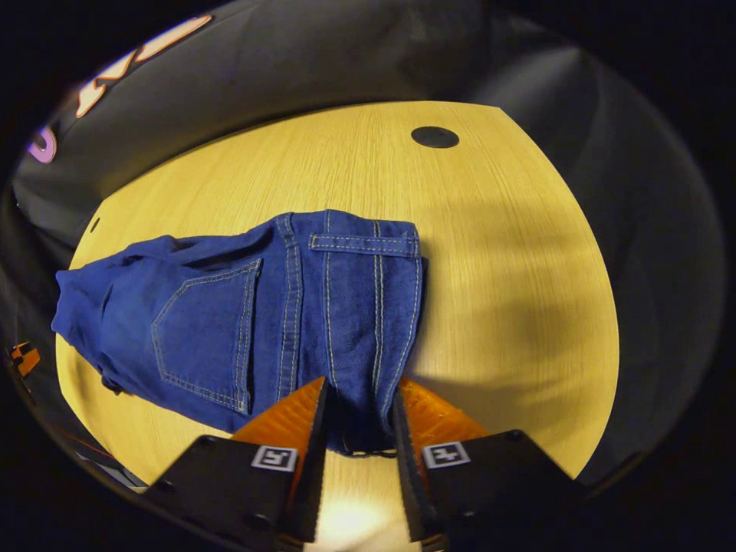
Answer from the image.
pixel (520, 221) / the waist located at (366, 307) distance (millimeters): 133
depth reading for the jeans located at (267, 322) (millimeters): 132
farthest of the table located at (497, 253) and the waist located at (366, 307): table
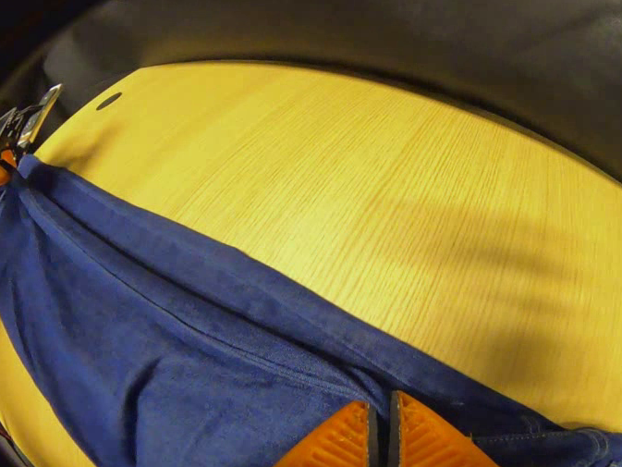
the table located at (439, 214) / pixel (466, 171) distance (millimeters): 48
depth reading for the table located at (439, 214) (millimeters): 167
farthest of pixel (405, 175) and pixel (335, 114): pixel (335, 114)
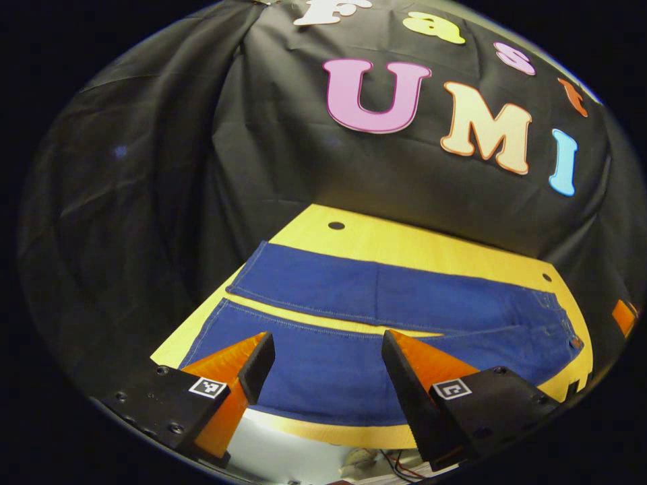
pixel (420, 201) / the jeans located at (386, 316) distance (millimeters): 438
depth reading for the cuffs located at (224, 310) (millimeters): 332
farthest of the jeans located at (386, 316) and the desk located at (413, 246): desk
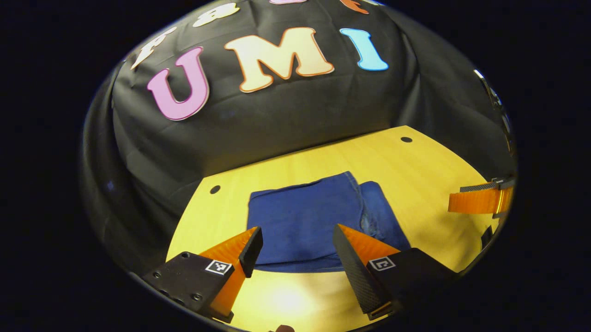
the jeans located at (318, 221) / pixel (219, 149) distance (millimeters): 483
depth reading for pixel (219, 149) (millimeters): 538
farthest of the jeans located at (318, 221) and pixel (270, 174): pixel (270, 174)
